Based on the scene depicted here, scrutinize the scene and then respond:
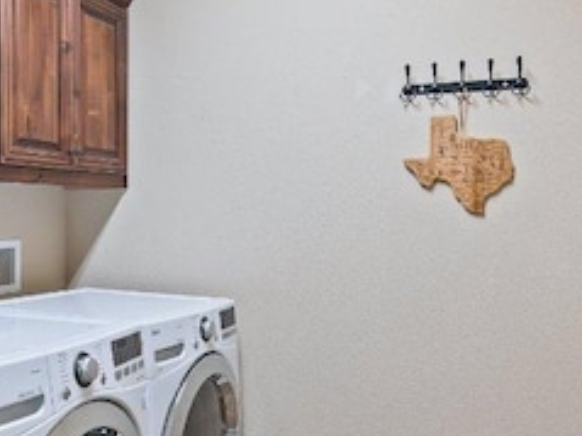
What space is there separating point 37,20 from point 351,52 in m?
1.09

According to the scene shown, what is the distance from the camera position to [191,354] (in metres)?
2.19

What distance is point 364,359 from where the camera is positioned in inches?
103

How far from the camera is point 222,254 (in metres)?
2.78

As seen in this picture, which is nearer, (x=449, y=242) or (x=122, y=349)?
(x=122, y=349)

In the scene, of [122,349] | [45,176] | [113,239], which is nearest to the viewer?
[122,349]

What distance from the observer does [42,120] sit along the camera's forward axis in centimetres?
236

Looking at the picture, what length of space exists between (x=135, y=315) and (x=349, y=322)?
0.81 m

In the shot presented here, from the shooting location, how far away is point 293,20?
271cm

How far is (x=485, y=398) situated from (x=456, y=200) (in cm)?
67

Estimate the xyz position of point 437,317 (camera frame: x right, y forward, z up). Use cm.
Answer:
(49, 253, -35)

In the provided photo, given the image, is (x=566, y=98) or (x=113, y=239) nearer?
(x=566, y=98)

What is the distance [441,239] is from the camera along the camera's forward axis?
8.30 ft

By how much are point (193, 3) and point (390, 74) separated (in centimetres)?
84

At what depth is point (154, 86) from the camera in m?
2.89

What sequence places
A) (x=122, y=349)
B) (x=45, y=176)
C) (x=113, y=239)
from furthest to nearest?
(x=113, y=239)
(x=45, y=176)
(x=122, y=349)

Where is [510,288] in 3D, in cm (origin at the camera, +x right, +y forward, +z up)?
(71, 246, -24)

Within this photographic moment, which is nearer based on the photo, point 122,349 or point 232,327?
point 122,349

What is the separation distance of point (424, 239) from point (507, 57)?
25.8 inches

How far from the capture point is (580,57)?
2410 mm

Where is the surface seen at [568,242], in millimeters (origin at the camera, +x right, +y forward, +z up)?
(875, 2409, -82)

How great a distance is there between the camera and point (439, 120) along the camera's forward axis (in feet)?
8.30

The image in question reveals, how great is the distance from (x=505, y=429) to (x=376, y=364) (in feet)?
1.53
